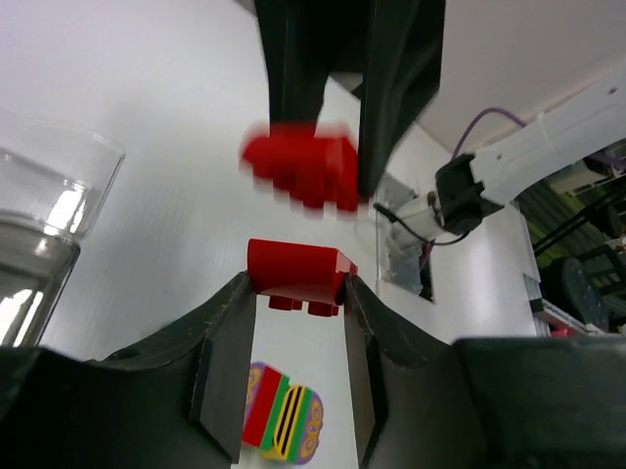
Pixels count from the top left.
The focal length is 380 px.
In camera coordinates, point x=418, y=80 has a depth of 182 mm.
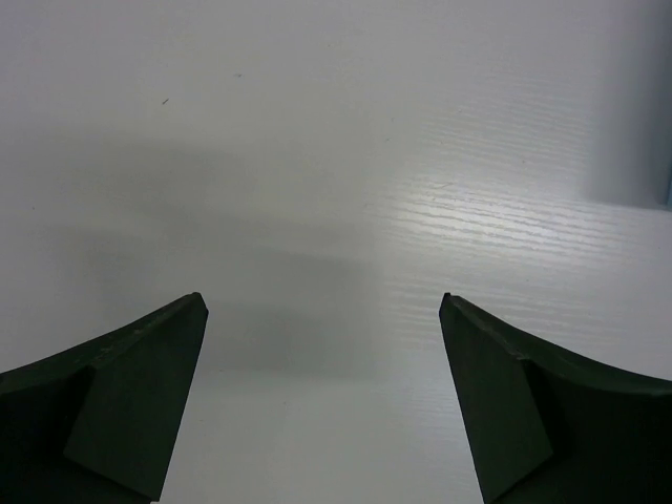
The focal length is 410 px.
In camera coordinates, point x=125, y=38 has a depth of 209 mm.
